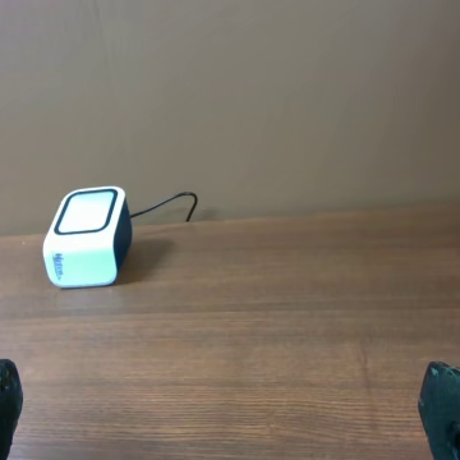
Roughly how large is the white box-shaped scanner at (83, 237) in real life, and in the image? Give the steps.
Real span: about 10.1 cm
Opposite edges: (46, 237), (130, 237)
Apparent span = 130 - 46 = 84 px
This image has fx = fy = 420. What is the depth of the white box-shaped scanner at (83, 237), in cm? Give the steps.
Depth = focal length * real span / apparent span = 420 * 10.1 / 84 = 50.5 cm
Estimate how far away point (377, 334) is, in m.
0.371
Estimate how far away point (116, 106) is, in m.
0.600
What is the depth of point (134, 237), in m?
0.625
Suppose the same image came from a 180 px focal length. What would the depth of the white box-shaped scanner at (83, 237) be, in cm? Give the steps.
Depth = focal length * real span / apparent span = 180 * 10.1 / 84 = 21.6 cm
